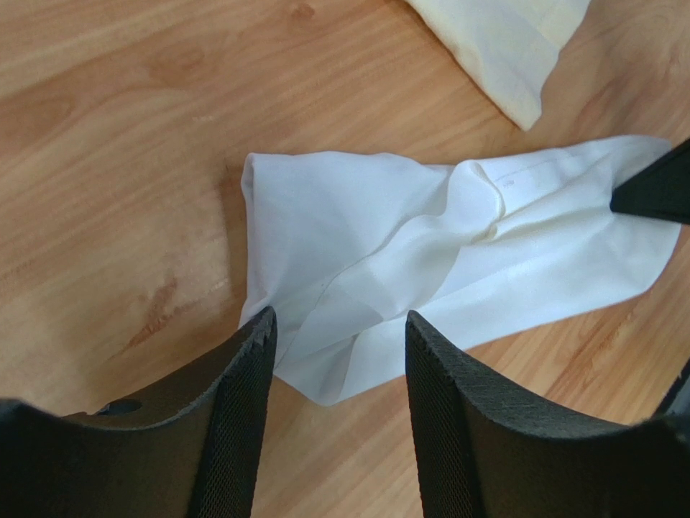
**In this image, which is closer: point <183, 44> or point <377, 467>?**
point <183, 44>

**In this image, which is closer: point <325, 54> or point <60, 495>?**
point <60, 495>

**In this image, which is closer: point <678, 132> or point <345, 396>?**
point <345, 396>

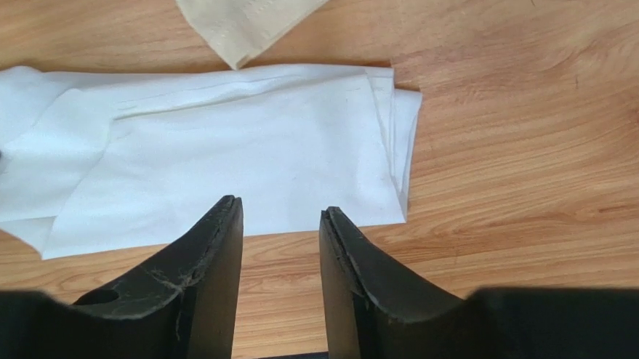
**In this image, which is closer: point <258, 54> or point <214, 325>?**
point <214, 325>

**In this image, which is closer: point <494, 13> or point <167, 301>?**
point <167, 301>

